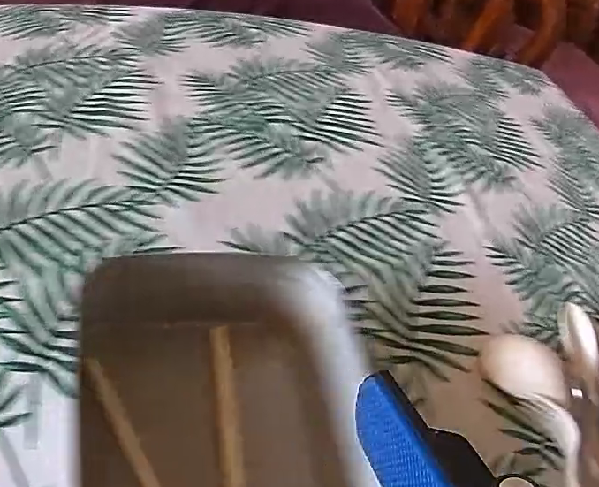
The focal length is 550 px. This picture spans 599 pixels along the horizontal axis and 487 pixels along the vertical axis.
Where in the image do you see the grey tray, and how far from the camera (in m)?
(332, 332), 0.258 m

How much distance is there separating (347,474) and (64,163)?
26.8 centimetres

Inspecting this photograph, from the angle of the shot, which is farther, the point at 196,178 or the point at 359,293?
the point at 196,178

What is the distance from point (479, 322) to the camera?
1.135 feet

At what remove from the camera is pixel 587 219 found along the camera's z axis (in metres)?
0.49

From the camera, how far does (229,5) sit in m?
0.89

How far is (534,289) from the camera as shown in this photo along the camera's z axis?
38.7 centimetres

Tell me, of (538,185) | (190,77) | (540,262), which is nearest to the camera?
(540,262)

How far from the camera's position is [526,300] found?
0.37 metres

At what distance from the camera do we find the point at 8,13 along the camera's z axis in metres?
0.49

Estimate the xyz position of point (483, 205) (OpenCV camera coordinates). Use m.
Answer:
(0.159, -0.031, 0.445)

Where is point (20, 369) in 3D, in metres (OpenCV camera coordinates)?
(-0.133, 0.063, 0.233)

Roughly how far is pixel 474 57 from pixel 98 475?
0.71m

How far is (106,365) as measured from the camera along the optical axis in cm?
24.6

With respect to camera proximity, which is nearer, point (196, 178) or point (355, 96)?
point (196, 178)

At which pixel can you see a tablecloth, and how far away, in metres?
(14, 129), 0.357 metres

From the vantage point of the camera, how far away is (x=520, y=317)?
0.36 metres

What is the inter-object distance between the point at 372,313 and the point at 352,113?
0.762 feet

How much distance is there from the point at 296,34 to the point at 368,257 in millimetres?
345
